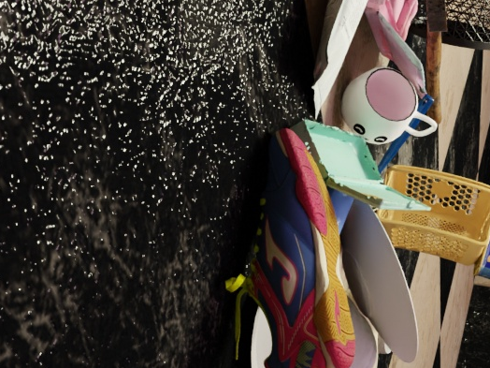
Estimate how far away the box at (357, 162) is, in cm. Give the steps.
Endpoints: (293, 127), (429, 209)
Physical size ≈ 17.6 cm
Apparent size = √((429 - 293)² + (209 - 127)²) = 159 px
Focal length ≈ 860 px
Depth = focal length × physical size / apparent size = 860 × 17.6 / 159 = 95.2 cm
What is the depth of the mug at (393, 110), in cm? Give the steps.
Endpoints: (343, 122), (436, 122)
Physical size ≈ 11.7 cm
Apparent size = 436 - 343 = 93 px
Depth = focal length × physical size / apparent size = 860 × 11.7 / 93 = 108.2 cm
